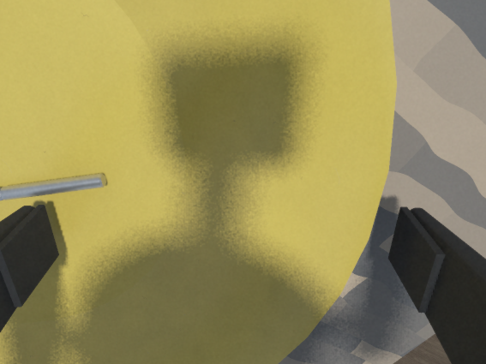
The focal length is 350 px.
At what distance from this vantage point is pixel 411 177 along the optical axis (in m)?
0.103

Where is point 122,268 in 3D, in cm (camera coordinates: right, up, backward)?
(-3.9, -2.7, -11.1)

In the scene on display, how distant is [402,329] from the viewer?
0.447ft

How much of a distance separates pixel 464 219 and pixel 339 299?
0.048 metres

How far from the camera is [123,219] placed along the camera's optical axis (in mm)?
101

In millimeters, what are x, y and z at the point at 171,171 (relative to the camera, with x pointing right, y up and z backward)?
(-20, 3, -95)

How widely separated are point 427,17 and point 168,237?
89mm

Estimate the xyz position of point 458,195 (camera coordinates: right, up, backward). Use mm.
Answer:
(65, -4, -107)

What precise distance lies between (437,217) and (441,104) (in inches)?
1.45

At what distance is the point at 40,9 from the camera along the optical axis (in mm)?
74

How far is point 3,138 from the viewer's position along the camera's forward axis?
0.088m

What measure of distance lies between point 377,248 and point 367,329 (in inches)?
1.54

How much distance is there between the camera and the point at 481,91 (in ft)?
0.301

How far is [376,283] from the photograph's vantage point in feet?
0.406

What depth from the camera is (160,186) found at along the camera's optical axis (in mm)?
97

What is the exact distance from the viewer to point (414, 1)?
8.1 cm
